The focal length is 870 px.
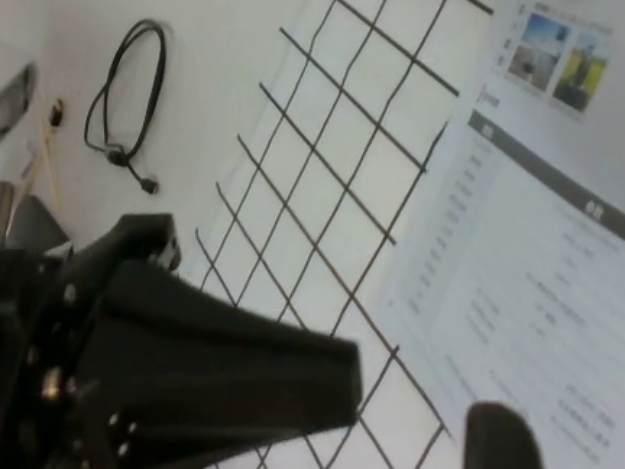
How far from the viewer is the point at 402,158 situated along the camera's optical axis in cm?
46.3

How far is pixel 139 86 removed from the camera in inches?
32.27

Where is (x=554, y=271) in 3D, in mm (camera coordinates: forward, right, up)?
(353, 97, -15)

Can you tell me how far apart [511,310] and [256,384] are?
0.16 m

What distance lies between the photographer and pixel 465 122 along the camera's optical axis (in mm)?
419

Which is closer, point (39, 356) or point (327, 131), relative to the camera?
point (39, 356)

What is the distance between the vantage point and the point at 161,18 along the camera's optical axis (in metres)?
0.80

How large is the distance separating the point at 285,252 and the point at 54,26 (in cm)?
69.6

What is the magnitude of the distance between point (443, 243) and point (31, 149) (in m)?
0.82

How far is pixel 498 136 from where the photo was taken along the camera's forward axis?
0.40 m

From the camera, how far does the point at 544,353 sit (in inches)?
13.82

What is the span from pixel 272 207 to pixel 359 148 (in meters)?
0.10

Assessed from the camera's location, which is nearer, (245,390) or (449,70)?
(245,390)

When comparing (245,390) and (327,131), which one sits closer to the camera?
(245,390)

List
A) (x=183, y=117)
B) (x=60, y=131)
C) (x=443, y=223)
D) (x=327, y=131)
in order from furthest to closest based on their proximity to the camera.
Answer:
(x=60, y=131) > (x=183, y=117) > (x=327, y=131) > (x=443, y=223)

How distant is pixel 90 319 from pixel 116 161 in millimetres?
584

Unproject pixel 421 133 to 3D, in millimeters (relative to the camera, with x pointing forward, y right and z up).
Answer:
(454, 57, 52)

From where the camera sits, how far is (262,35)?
2.043ft

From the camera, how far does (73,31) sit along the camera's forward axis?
1036mm

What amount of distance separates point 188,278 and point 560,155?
0.37 m

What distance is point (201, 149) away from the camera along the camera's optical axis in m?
0.68

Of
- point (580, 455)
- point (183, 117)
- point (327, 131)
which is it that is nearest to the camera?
point (580, 455)

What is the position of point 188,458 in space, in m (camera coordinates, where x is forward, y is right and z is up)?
(0.254, -0.036, -0.065)
